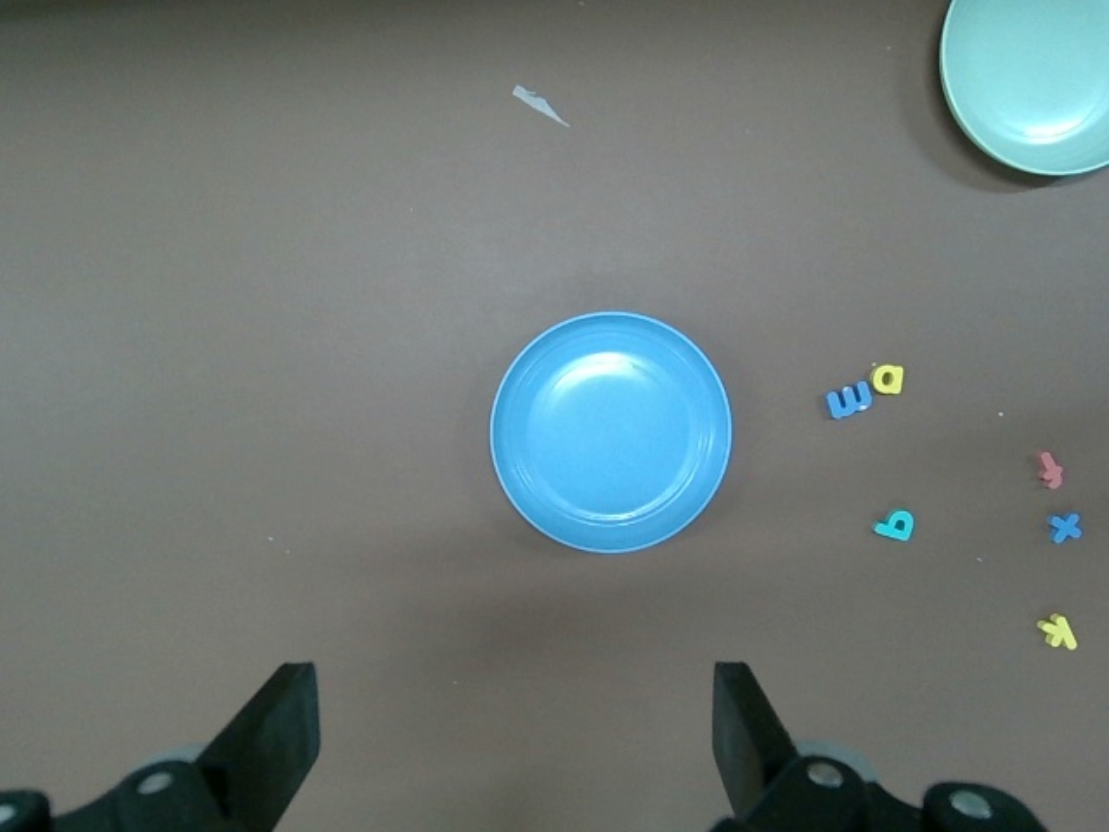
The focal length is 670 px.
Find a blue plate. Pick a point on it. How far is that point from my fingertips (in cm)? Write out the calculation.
Where the fingertips would meet: pixel (517, 677), depth: about 16.4 cm
Blue plate: pixel (610, 434), depth: about 56.5 cm
Forward = object depth - fingertip depth = 56.5 - 16.4 = 40.1 cm
Right of the fingertips: about 5.3 cm
Down from the fingertips: about -5.3 cm
Straight-line distance = sqrt(forward^2 + right^2 + down^2) = sqrt(40.1^2 + 5.3^2 + (-5.3)^2) = 40.8 cm
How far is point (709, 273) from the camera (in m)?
0.567
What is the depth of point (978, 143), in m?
0.546
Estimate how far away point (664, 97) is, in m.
0.556
